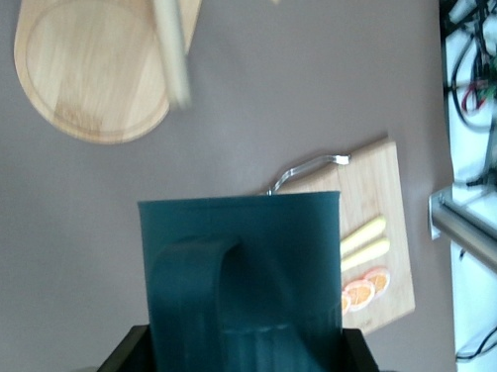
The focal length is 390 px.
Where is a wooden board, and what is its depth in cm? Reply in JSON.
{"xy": [87, 59], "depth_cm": 34.1}
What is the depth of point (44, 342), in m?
0.48
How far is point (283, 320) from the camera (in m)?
0.12
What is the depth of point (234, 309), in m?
0.11
